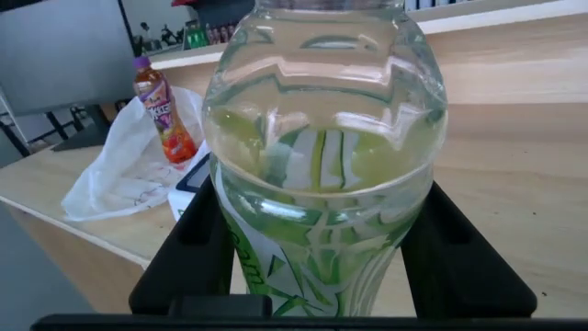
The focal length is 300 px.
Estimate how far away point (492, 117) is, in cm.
50.1
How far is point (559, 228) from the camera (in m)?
0.305
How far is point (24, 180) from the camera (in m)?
0.833
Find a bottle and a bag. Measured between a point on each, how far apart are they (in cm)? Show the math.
Bottle: at (152, 85), depth ~ 58.1 cm
Bag: at (125, 183), depth ~ 61.0 cm
Gap across the image ~ 20.2 cm
Depth gap = 61.0 - 58.1 = 2.9 cm
Straight-line distance = sqrt(gap across the image**2 + depth gap**2) = sqrt(20.2**2 + 2.9**2) = 20.4 cm
